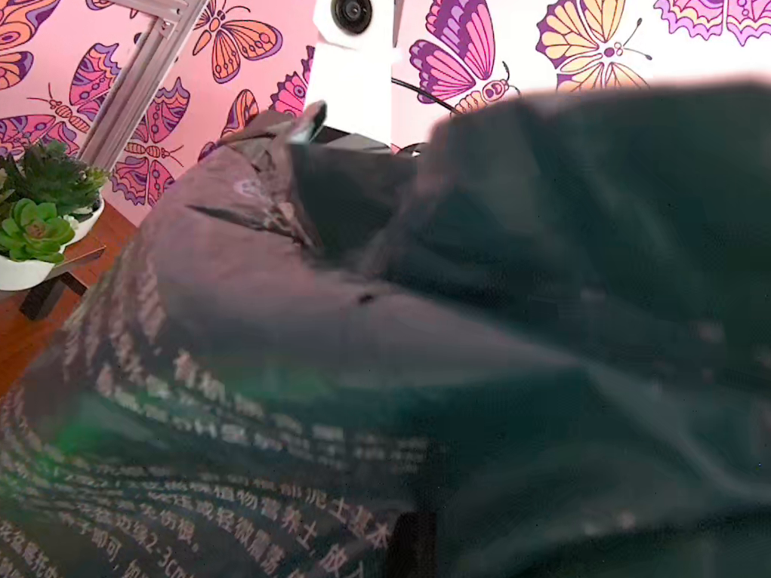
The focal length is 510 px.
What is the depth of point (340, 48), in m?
0.242
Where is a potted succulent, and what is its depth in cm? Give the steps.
Pixel: (19, 210)
Endpoints: (17, 289), (25, 149)
Apparent size = sqrt((25 - 17)^2 + (289 - 149)^2) = 140 px
Physical size ≈ 11.6 cm
Depth = focal length * physical size / apparent size = 510 * 11.6 / 140 = 42.3 cm
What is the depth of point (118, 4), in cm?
66.2
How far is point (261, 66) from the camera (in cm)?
74.8
